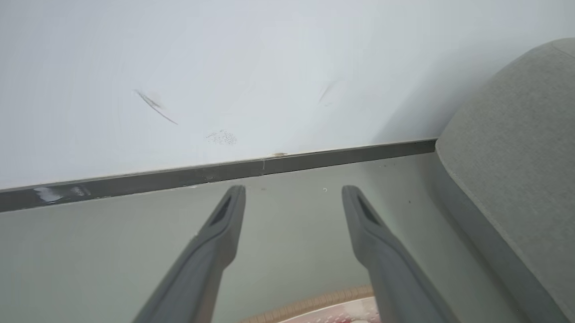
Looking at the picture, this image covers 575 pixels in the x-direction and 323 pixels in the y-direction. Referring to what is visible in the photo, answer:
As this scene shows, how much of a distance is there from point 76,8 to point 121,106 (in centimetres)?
11.8

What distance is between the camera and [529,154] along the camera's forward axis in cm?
27.4

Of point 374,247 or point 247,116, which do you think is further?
point 247,116

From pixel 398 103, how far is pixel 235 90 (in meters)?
0.296

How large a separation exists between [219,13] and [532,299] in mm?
539

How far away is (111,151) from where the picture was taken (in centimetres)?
36.4

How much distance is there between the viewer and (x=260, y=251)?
37.9 centimetres

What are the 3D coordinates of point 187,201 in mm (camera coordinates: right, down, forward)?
(-170, 69, 425)

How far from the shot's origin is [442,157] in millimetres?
401

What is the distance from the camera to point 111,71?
0.931 feet

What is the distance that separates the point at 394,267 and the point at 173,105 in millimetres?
344

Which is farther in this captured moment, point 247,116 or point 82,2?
point 247,116

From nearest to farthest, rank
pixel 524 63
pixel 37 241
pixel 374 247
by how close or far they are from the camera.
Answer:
pixel 374 247, pixel 524 63, pixel 37 241

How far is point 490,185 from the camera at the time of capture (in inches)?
12.69

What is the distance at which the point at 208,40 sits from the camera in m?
0.284

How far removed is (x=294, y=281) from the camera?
14.04 inches

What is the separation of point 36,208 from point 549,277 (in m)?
0.729

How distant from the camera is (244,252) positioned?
0.375 meters

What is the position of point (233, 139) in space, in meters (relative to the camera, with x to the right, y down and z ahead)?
(-0.089, -0.037, 0.408)

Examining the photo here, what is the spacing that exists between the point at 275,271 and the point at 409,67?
385 millimetres

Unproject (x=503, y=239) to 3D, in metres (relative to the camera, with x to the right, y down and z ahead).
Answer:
(0.303, 0.111, 0.319)

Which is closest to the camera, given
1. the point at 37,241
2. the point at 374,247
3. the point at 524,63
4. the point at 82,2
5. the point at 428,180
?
the point at 374,247

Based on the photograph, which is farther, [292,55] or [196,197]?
[196,197]
